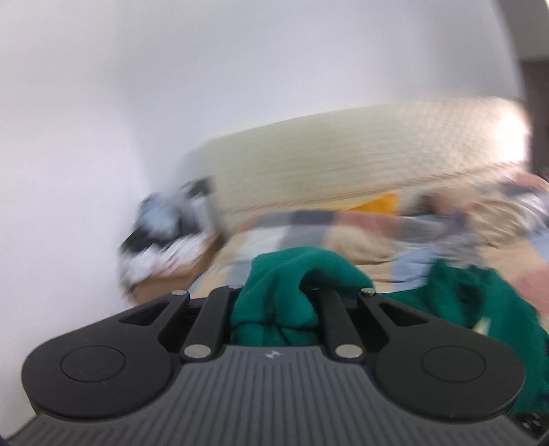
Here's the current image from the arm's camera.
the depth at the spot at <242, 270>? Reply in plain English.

In camera coordinates, the spot at <242, 270> has a depth of 34.3 inches.

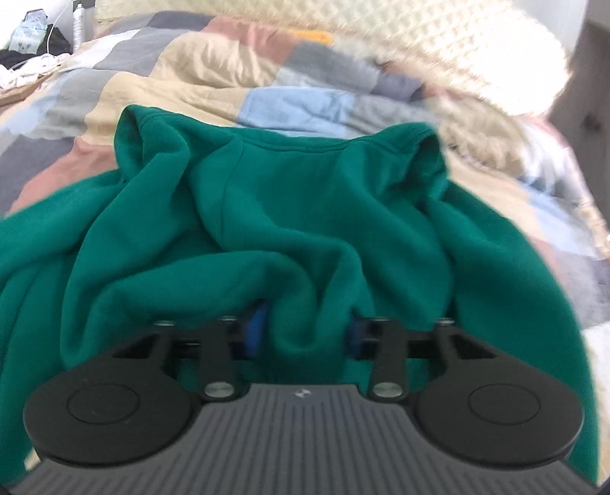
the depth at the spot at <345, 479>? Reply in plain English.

In camera coordinates, the spot at <345, 479> has a depth of 1.4 inches.

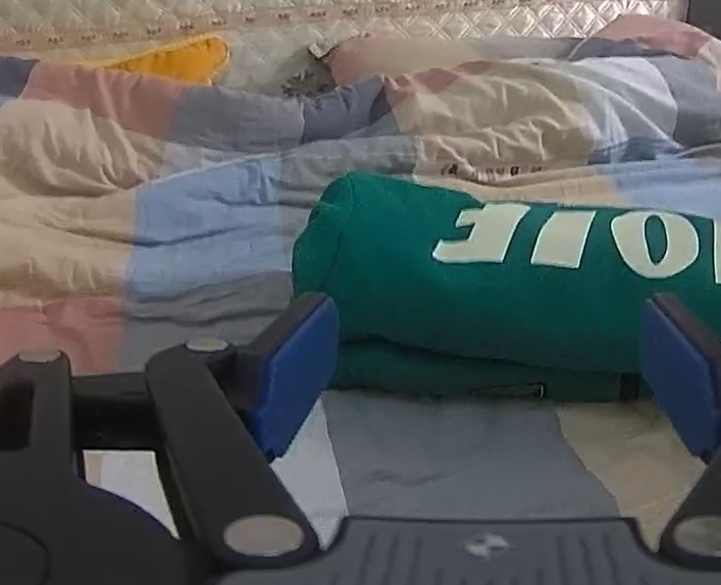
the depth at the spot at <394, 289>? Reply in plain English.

In camera coordinates, the spot at <394, 289> has a depth of 21.3 inches.

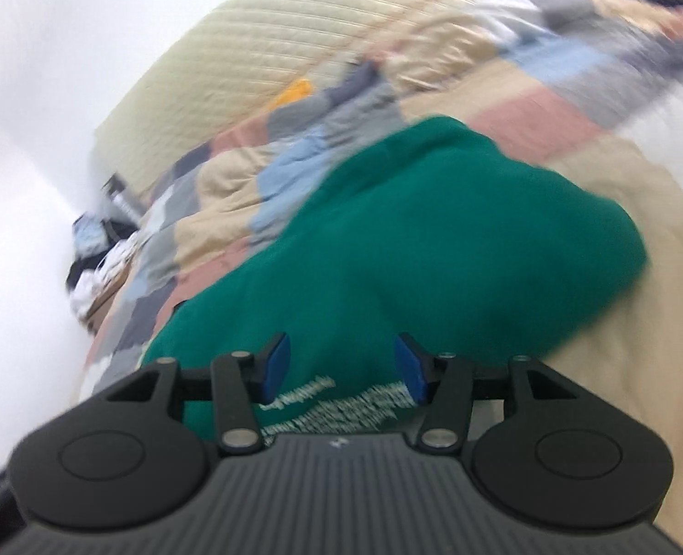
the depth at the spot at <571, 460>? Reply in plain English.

In camera coordinates, the spot at <571, 460> has a depth of 1.7 inches.

